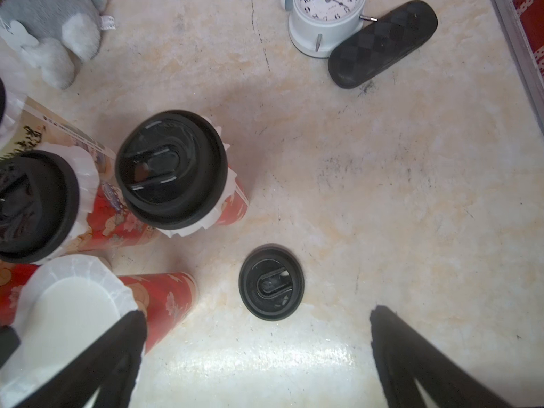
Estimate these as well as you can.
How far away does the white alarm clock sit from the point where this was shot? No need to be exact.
about 34 centimeters
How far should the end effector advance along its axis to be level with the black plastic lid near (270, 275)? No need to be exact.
about 17 centimeters
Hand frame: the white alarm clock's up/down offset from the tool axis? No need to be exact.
15 centimeters up
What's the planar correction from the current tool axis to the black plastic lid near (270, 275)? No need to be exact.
2 centimeters right / 14 centimeters down
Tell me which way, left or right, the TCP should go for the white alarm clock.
right
